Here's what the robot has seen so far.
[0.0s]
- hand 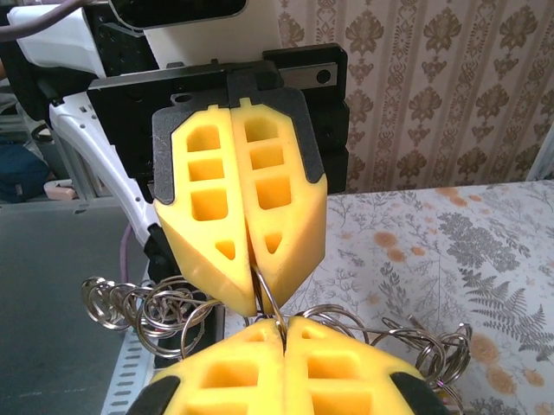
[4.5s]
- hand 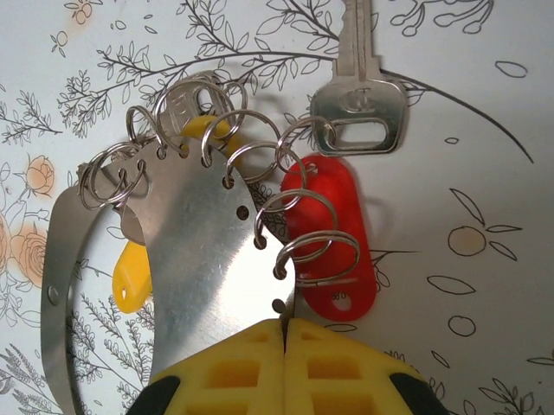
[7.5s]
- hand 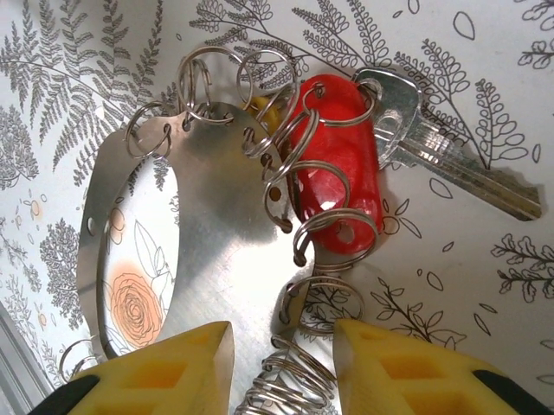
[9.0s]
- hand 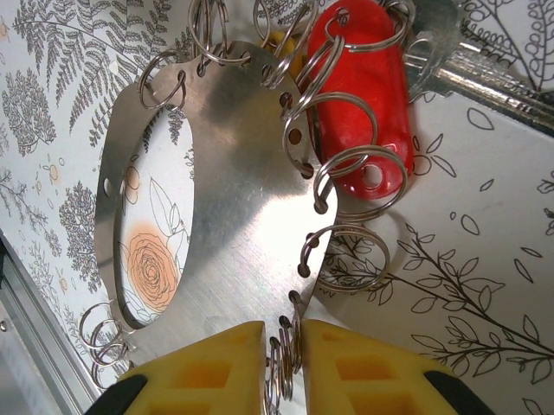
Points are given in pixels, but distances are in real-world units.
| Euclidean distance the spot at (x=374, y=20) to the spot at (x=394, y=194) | 0.042 meters |
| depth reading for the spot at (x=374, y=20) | 0.078 meters |
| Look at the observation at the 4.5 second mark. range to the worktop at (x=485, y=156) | 0.081 meters |
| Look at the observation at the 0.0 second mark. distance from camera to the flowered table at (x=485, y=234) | 0.588 meters |
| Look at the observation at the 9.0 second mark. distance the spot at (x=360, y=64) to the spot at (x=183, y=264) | 0.102 meters |
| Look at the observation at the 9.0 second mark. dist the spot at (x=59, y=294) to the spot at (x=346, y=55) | 0.235 meters |
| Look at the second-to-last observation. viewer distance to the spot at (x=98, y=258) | 0.167 meters |
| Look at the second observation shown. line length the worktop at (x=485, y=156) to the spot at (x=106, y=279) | 0.140 meters |
